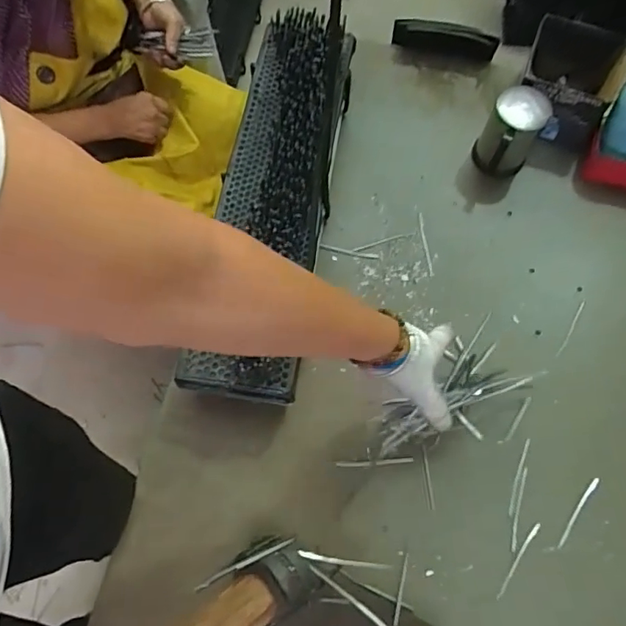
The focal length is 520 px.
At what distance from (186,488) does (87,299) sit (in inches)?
20.83

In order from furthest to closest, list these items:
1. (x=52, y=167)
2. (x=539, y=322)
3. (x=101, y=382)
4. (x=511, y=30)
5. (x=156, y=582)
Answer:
(x=511, y=30) → (x=101, y=382) → (x=539, y=322) → (x=156, y=582) → (x=52, y=167)

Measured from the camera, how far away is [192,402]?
748 millimetres

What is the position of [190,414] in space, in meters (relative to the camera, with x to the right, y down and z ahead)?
(-0.173, 0.143, 0.742)

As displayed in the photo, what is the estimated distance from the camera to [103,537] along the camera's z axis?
0.71 m

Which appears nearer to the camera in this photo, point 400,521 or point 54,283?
point 54,283

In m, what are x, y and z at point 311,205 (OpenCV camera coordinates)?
(-0.002, -0.138, 0.674)

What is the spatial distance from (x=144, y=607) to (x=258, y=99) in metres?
0.73

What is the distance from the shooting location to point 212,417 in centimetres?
74.1

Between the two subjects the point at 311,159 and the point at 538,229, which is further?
the point at 538,229

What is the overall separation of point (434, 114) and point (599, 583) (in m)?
0.75

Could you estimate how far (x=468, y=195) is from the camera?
0.85m

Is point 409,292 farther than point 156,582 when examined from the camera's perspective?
Yes

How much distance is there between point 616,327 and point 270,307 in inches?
26.25

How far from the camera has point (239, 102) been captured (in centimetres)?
99.4

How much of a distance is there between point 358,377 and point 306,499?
0.584 feet

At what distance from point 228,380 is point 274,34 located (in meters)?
0.57

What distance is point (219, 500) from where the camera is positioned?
27.84 inches

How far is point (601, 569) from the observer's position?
2.163 feet

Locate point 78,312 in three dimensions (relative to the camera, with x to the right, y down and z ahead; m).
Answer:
(-0.110, 0.000, 0.246)

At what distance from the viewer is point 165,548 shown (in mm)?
682

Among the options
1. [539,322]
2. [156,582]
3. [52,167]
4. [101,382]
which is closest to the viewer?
[52,167]

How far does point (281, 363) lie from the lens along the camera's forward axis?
2.131 feet
